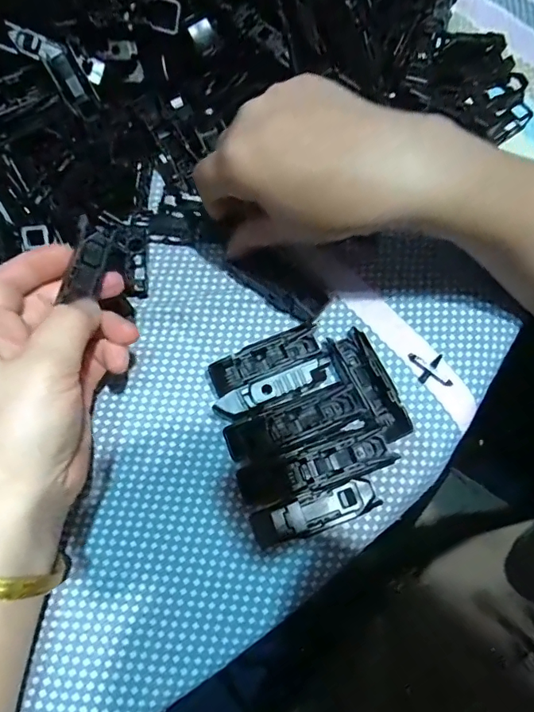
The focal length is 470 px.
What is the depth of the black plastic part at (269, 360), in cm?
26.8
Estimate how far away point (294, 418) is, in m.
0.240
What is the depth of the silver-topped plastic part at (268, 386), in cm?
25.8
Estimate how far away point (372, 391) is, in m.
0.257
